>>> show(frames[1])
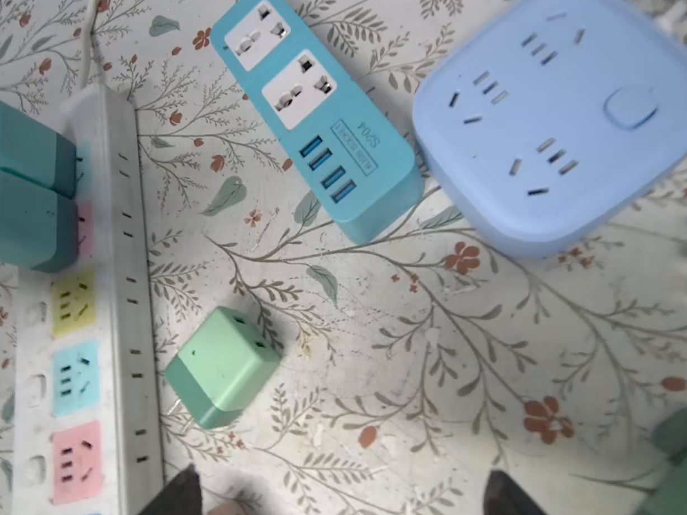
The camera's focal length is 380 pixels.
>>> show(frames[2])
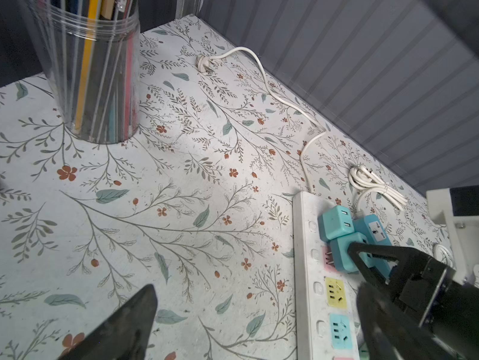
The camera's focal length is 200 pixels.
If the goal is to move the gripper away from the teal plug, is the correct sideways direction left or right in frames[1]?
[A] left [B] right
B

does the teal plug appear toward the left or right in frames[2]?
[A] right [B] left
A

